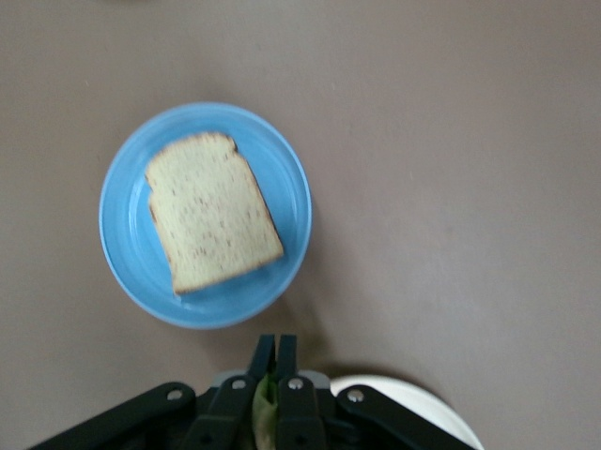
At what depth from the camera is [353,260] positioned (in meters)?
0.324

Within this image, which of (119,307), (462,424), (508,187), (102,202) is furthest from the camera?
(119,307)

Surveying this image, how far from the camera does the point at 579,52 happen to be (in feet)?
1.000

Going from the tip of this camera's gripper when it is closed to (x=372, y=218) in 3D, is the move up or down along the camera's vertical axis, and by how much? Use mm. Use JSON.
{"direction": "up", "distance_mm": 67}

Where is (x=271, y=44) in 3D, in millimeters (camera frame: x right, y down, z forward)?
(-29, -172, 341)

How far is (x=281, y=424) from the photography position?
9.3 centimetres

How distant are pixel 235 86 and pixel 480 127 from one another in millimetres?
226

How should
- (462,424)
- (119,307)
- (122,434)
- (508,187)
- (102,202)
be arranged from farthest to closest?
(119,307), (102,202), (508,187), (462,424), (122,434)

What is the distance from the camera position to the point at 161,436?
102 millimetres

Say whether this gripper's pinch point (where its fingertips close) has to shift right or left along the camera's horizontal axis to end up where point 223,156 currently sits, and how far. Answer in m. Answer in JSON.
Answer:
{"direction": "left", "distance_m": 0.058}

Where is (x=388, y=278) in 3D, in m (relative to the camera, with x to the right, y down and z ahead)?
(0.075, 0.046, 0.319)

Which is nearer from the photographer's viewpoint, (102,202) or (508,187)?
(508,187)

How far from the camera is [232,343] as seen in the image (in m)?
0.336

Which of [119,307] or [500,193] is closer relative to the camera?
[500,193]

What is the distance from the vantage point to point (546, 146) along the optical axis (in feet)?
1.003

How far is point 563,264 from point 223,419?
1.035 feet

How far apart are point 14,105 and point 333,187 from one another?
34.6cm

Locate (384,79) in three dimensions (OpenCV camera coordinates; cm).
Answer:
(7.4, -13.3, 32.6)

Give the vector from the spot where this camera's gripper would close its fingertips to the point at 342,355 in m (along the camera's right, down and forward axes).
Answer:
(0.046, 0.055, 0.157)

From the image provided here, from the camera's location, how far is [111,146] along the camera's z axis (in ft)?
1.183

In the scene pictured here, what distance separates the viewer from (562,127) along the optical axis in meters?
0.304

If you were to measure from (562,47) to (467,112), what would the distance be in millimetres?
94

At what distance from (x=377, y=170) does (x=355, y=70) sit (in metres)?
0.094

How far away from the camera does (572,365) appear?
0.297 metres

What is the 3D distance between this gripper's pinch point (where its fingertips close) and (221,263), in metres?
0.163

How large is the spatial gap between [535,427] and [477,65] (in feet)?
1.024
